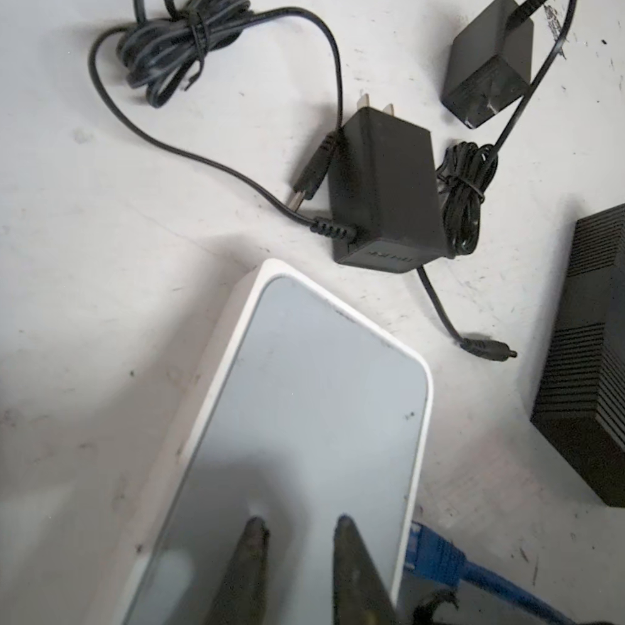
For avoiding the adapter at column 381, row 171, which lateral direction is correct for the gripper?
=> left
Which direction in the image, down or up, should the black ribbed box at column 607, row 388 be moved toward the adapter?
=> up
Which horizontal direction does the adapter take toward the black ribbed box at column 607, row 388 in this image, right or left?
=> right
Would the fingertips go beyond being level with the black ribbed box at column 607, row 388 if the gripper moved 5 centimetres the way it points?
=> no
